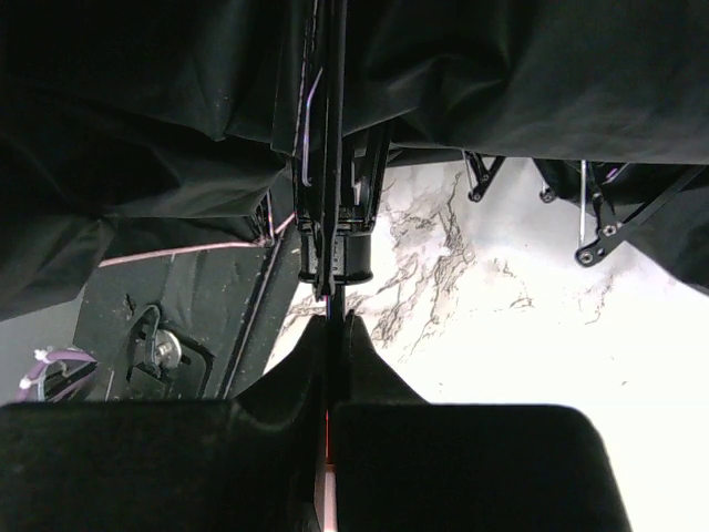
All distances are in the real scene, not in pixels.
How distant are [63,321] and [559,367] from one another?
352 mm

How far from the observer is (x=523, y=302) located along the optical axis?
0.788ft

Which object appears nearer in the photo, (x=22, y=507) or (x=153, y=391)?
(x=22, y=507)

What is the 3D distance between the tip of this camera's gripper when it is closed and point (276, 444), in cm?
10.5

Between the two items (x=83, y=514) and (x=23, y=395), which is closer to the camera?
(x=83, y=514)

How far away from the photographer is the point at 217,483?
34mm

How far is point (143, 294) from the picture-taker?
0.306m

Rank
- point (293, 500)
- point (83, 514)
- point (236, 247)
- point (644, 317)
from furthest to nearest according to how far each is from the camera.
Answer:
1. point (236, 247)
2. point (644, 317)
3. point (293, 500)
4. point (83, 514)

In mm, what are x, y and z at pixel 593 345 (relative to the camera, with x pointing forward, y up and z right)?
(235, -42, 128)

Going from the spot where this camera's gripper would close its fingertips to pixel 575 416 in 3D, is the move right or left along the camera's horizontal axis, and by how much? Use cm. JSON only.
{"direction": "right", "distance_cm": 2.3}

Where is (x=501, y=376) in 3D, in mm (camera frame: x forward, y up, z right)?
(252, -63, 83)

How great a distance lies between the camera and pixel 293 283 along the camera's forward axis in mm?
276

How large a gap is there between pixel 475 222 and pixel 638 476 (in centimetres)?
17.0

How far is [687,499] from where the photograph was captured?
0.779 feet

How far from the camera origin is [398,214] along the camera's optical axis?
24.9 centimetres

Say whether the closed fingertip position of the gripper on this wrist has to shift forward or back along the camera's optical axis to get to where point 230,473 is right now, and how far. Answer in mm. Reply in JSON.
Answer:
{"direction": "back", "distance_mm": 112}

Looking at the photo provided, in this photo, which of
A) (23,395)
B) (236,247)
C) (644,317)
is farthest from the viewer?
(23,395)

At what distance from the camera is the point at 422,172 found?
24.1 cm

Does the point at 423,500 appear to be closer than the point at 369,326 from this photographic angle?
Yes

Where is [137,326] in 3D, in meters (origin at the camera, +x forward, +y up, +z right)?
(0.313, -0.042, -0.159)

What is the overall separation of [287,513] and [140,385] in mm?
310

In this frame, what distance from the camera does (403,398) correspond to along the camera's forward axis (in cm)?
8.1

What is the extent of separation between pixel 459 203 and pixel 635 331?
0.376 ft

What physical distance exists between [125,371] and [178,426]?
13.32 inches

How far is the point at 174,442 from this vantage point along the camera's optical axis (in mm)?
32

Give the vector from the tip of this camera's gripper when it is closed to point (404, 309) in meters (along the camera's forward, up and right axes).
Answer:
(0.111, -0.005, 0.034)

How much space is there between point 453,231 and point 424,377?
0.298 ft
